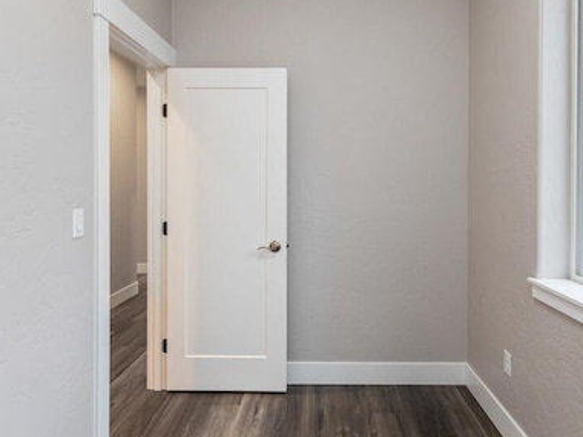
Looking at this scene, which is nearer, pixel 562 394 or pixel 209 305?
pixel 562 394

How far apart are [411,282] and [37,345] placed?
2.22 m

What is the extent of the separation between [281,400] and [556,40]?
245 centimetres

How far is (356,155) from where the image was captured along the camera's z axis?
10.4 feet

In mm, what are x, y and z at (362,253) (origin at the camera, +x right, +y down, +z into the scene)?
(479, 228, 3224)

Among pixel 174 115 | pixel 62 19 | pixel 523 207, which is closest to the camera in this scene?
pixel 62 19

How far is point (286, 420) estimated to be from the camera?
2771 millimetres

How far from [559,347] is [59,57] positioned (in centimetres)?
225

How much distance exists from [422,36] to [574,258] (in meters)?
1.74

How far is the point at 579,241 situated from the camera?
208cm

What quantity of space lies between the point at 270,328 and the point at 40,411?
1501 mm

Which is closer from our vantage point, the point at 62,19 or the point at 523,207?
the point at 62,19

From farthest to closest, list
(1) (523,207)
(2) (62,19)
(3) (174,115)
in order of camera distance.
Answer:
1. (3) (174,115)
2. (1) (523,207)
3. (2) (62,19)

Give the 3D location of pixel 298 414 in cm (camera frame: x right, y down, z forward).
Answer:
(5, 111, 284)

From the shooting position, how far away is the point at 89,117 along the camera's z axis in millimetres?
2053

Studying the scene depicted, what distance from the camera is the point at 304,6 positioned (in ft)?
10.2

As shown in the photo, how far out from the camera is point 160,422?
9.20 feet

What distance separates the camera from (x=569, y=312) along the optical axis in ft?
6.02

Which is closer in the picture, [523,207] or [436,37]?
[523,207]

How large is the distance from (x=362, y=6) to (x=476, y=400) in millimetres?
2582

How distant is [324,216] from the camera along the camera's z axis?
3.22 m

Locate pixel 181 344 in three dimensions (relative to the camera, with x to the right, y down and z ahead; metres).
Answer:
(-0.68, 0.78, 3.15)

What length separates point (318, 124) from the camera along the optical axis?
3.17 m
